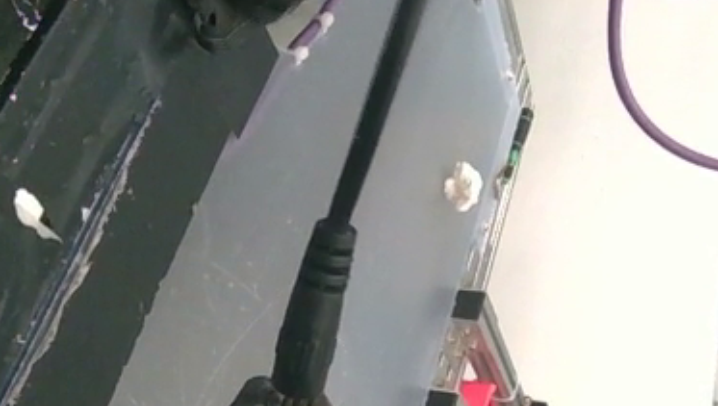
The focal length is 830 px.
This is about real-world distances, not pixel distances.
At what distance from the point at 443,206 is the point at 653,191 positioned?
208.5 centimetres

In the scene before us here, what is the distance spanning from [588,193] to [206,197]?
7.967ft

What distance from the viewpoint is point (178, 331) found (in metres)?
0.404

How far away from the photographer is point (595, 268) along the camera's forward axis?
2590 mm

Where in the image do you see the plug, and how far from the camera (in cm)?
[308, 337], 13.1 cm

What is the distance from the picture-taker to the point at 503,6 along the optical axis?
0.885m

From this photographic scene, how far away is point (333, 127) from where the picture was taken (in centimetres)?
55.3

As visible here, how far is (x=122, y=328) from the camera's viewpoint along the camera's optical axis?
36.6cm

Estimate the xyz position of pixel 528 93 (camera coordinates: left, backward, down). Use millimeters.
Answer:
(-193, -994, -123)

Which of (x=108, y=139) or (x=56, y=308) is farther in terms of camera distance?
(x=108, y=139)

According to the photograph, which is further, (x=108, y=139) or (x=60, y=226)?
(x=108, y=139)

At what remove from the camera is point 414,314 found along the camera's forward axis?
0.703m

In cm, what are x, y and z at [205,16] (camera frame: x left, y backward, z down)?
(7.6, -41.4, -9.0)

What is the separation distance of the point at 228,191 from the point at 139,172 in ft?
0.238

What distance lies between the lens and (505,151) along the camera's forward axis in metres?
0.918

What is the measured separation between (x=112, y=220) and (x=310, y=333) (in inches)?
9.85

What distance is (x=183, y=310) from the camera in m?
0.408

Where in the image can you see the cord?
(384, 81)

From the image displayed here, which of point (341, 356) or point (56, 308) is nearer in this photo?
point (56, 308)
